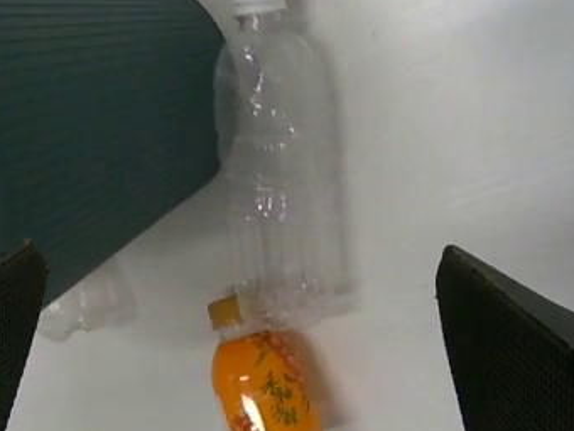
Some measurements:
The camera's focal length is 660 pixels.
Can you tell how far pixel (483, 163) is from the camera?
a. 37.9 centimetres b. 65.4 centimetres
a

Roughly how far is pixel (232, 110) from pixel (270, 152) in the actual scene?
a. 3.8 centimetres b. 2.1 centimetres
a

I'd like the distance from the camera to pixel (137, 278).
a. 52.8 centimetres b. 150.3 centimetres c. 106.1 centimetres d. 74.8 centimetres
a

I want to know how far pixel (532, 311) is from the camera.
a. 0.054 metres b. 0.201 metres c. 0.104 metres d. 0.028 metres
c

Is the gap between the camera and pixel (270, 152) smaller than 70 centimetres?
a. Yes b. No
a

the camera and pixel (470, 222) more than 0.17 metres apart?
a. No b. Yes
b

